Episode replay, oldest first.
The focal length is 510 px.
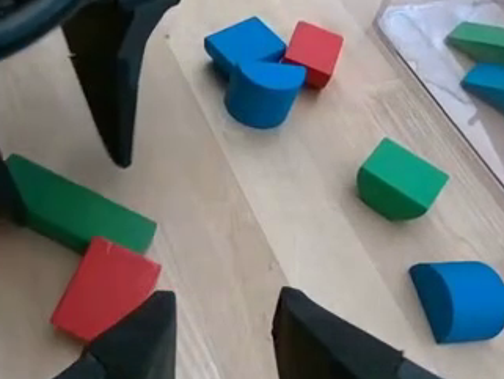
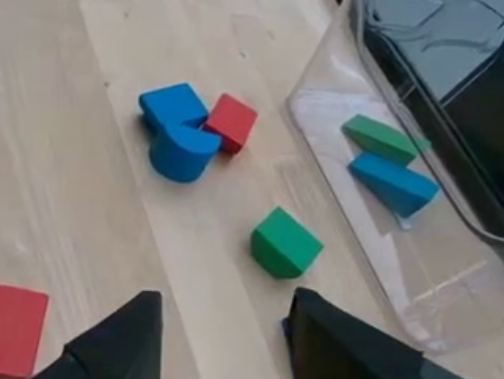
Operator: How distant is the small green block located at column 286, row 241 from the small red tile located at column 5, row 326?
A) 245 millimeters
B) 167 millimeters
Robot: B) 167 millimeters
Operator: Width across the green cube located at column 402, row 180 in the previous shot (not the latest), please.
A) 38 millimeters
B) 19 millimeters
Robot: A) 38 millimeters
